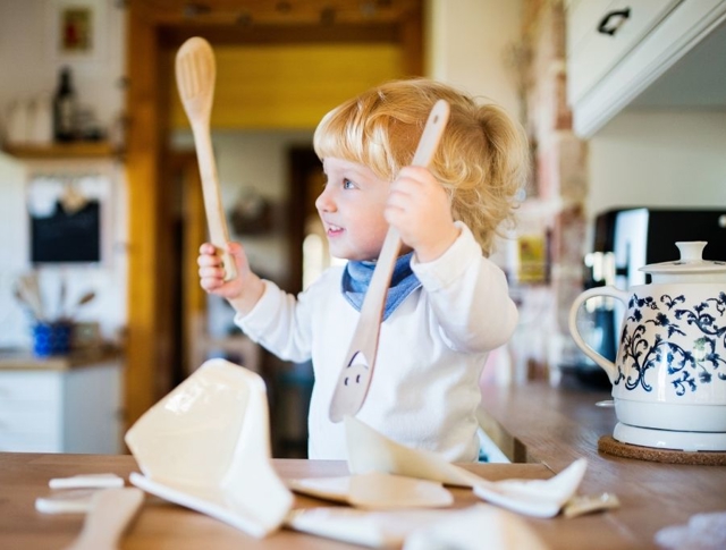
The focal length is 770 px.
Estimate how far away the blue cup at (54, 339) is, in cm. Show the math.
Edge pixels: (32, 338), (72, 338)
Actual size ≈ 13.9 cm
Apparent size = 72 - 32 = 40 px
Depth = focal length * actual size / apparent size = 770 * 13.9 / 40 = 267.6 cm
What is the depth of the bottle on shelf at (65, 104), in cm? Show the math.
Edge pixels: (65, 67), (65, 141)
Actual size ≈ 28.8 cm
Apparent size = 141 - 67 = 74 px
Depth = focal length * actual size / apparent size = 770 * 28.8 / 74 = 299.7 cm
